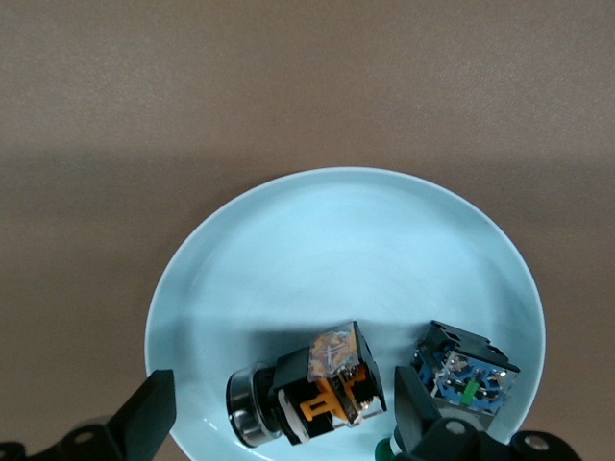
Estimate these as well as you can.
the orange switch @ 312,389 z-depth ... 16 centimetres.
3D dist the pale blue dish @ 317,241 to the spot at pixel 6,349 ... 17 centimetres.
distance from camera to the pale blue dish @ 317,241 ... 18 centimetres.
the green-capped switch @ 461,369 camera range ... 16 centimetres.
the spot at pixel 27,403 depth from viewpoint ... 20 centimetres.
the spot at pixel 6,349 depth from viewpoint ... 19 centimetres.
